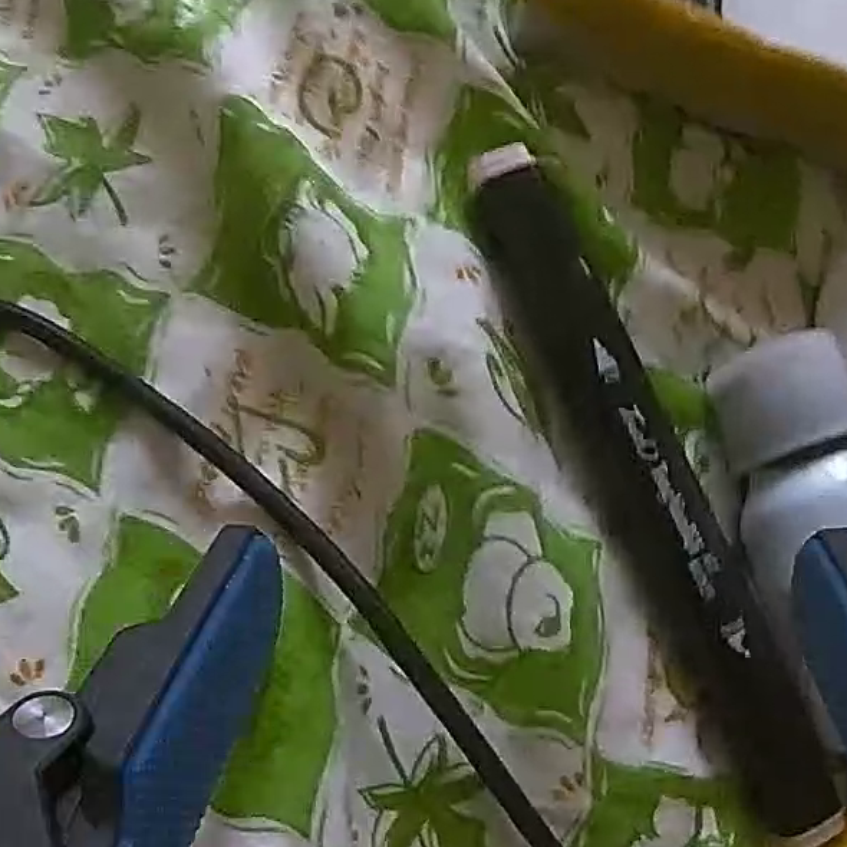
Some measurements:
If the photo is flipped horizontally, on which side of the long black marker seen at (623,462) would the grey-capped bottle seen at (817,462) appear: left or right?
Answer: Left.
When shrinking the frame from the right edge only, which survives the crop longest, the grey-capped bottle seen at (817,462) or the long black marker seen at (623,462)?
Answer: The long black marker.
